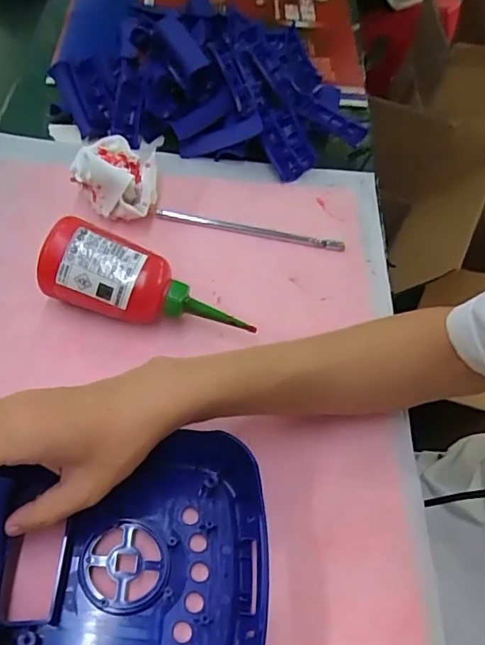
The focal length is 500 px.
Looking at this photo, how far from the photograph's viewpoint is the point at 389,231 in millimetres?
1215

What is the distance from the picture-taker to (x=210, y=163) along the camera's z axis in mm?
545

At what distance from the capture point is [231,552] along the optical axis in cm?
31.2

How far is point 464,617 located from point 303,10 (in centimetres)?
74.2

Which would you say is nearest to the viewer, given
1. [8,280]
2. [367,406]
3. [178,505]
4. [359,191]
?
[178,505]

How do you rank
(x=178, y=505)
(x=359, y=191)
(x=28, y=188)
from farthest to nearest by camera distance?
(x=359, y=191) > (x=28, y=188) > (x=178, y=505)

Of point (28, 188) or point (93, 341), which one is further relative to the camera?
point (28, 188)

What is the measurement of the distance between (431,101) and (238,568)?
1.050m

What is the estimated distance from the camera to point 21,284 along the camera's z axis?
16.35 inches

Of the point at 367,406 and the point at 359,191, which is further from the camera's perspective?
the point at 359,191

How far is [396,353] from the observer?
35.3cm

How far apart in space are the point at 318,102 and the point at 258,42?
0.091m

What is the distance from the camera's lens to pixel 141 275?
0.389 m

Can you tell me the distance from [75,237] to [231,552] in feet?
0.821

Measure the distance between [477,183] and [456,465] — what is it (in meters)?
0.891

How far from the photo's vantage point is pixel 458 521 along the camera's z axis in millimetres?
432

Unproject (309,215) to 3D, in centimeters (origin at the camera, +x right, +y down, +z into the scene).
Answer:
(6.3, -10.2, 53.5)

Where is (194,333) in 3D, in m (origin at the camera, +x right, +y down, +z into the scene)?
(-0.041, 0.011, 0.413)

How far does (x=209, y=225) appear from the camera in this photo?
0.495m

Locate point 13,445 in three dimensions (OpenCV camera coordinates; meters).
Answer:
(-0.118, 0.063, 0.241)

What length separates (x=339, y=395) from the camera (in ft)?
1.150

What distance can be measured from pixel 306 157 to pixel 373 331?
10.39 inches

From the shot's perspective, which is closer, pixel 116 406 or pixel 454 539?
pixel 116 406
